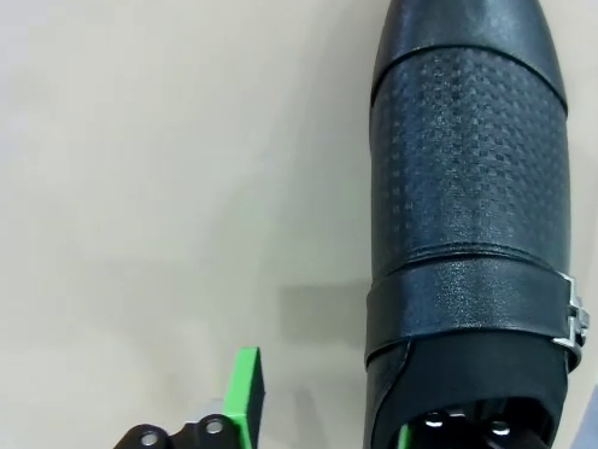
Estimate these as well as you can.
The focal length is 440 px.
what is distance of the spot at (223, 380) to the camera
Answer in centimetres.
approximately 22.5 centimetres
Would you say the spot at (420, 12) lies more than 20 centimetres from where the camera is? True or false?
false
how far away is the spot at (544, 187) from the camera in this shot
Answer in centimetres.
approximately 12.8 centimetres
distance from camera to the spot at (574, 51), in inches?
approximately 6.7 inches
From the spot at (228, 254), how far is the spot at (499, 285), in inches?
approximately 5.2 inches
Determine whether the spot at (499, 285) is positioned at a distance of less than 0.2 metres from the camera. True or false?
true
